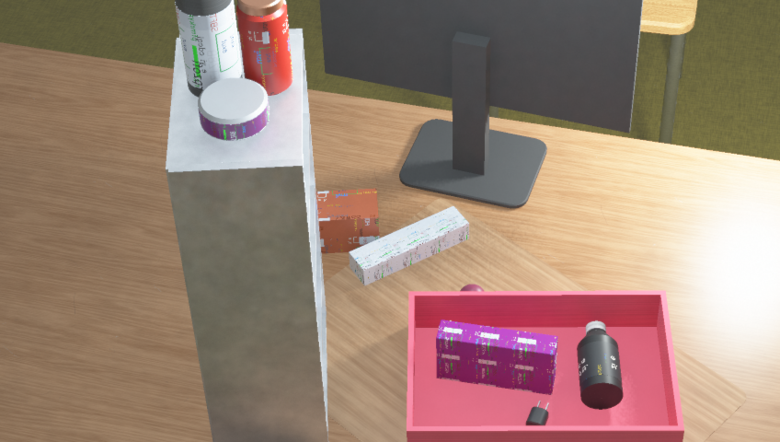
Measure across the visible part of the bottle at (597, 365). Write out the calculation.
Actual size: about 5.8 cm
Opposite edges: (578, 367), (619, 363)
Size in pixels = sqrt((619 - 578)^2 + (367 - 363)^2) = 41 px
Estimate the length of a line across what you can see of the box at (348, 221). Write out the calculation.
Actual size: about 9.6 cm
Opposite edges: (346, 189), (350, 250)
Size in pixels = sqrt((350 - 346)^2 + (250 - 189)^2) = 61 px
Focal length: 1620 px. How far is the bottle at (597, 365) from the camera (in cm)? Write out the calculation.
Distance = focal length * actual size / size in pixels = 1620 * 5.8 / 41 = 229.2 cm
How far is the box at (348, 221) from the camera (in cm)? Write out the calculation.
Distance = focal length * actual size / size in pixels = 1620 * 9.6 / 61 = 255.0 cm
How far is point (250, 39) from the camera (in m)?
1.945
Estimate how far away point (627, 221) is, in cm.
261.1
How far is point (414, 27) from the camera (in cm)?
254.8
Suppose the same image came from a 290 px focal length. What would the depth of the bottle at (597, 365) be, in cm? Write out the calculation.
Distance = focal length * actual size / size in pixels = 290 * 5.8 / 41 = 41.0 cm
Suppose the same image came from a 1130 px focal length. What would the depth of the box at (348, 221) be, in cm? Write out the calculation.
Distance = focal length * actual size / size in pixels = 1130 * 9.6 / 61 = 177.8 cm
